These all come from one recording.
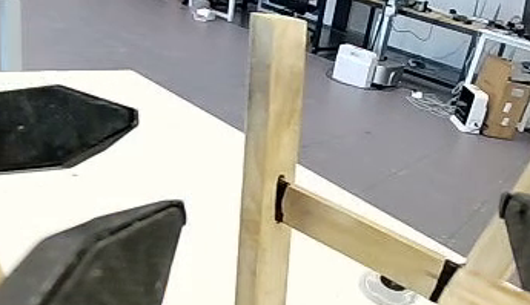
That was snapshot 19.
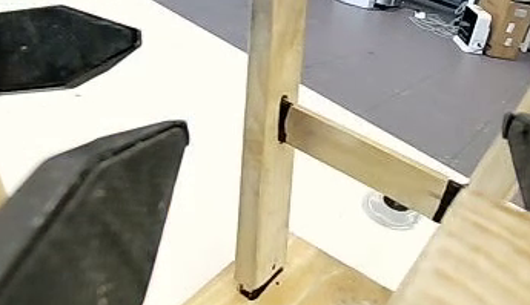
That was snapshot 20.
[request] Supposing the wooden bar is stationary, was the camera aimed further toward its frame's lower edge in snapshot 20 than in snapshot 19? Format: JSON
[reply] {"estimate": "yes"}
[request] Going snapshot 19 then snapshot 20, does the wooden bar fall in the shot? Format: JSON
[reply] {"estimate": "no"}
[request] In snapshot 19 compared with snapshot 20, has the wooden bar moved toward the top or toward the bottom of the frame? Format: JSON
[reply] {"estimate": "toward the bottom"}
